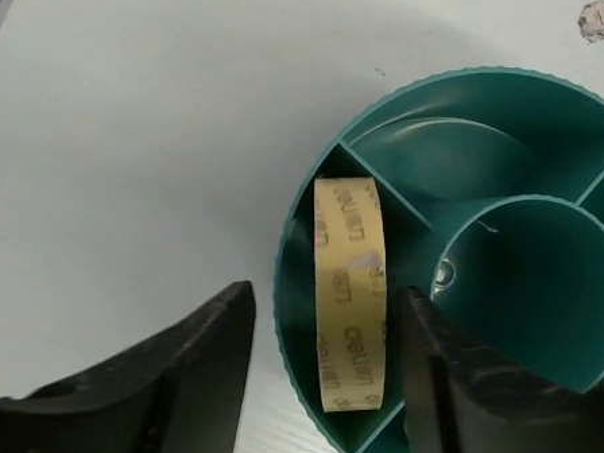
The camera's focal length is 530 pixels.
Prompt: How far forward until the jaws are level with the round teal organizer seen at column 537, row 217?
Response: 1.4 inches

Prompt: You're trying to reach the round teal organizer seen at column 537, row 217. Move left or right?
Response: right

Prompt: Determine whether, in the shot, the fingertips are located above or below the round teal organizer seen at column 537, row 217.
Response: below

